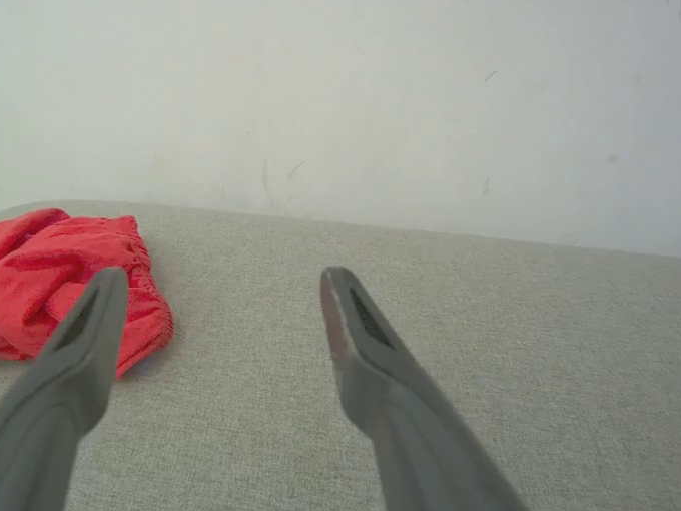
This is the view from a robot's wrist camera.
Give the depth of the surface at (441, 346) relative to the camera. Use a full sentence. In camera coordinates, the surface at (441, 346) has a depth of 32.9 cm.
What's the distance from my viewpoint to the surface at (278, 130)? Use a full sentence. The camera's distance to the surface at (278, 130) comes out to 59.9 cm.
From where this photo was taken, how far away is the surface at (293, 90)? Use a full sentence. From where the picture was taken, the surface at (293, 90) is about 57.2 cm away.
How far away from the viewer does the surface at (510, 136) sit? Use a full sentence. The range from the camera to the surface at (510, 136) is 59.8 cm.
